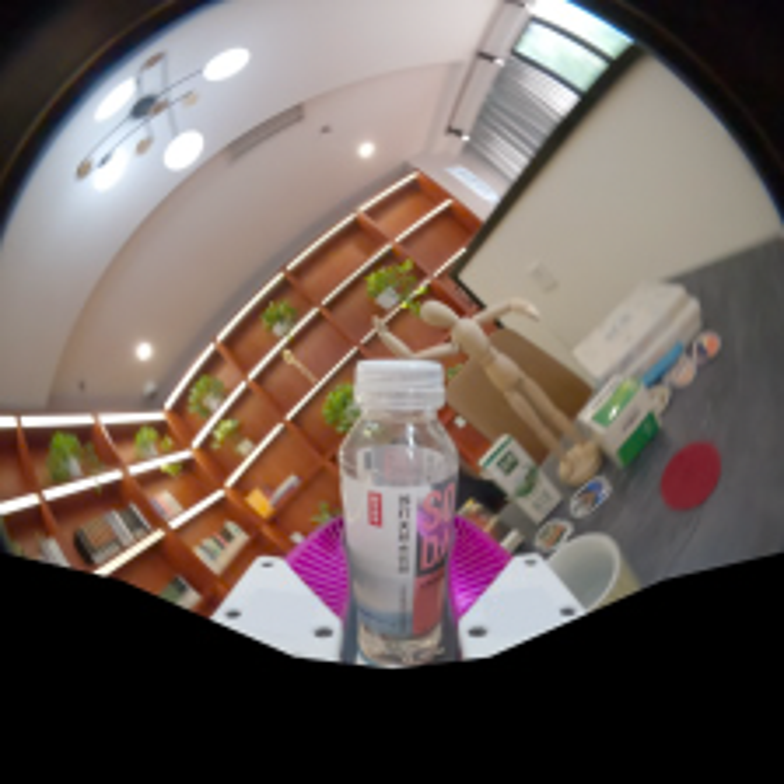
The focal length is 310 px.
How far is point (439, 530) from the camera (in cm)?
10.2
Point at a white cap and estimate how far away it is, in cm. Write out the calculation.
Location: (411, 376)
Edges: (399, 362), (399, 411)
Size in the image = 411 - 362 = 49 px
Physical size ~ 1.6 cm
Depth = focal length * physical size / size in the image = 310 * 1.6 / 49 = 10.1 cm
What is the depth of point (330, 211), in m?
2.290
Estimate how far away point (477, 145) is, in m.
2.150
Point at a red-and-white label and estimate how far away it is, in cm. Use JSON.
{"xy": [379, 526], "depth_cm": 9.8}
